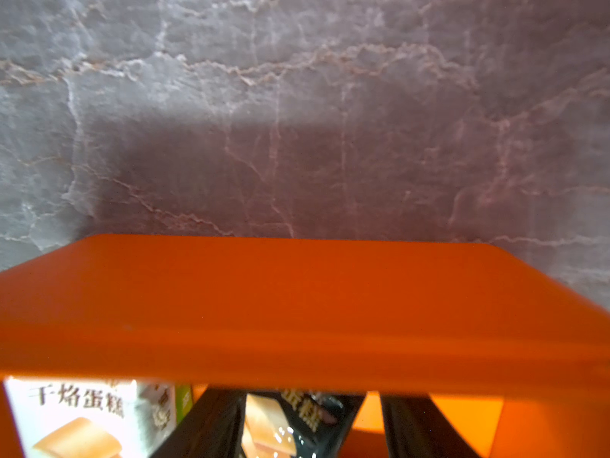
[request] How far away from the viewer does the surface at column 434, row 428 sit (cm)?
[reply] 6.3 cm
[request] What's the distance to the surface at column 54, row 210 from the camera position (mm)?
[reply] 103 mm
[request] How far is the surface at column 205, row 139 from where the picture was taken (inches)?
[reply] 3.6 in
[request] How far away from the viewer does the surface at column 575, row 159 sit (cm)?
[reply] 8.7 cm
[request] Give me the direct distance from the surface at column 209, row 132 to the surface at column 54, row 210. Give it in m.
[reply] 0.070 m
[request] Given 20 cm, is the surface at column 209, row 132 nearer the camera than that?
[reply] yep
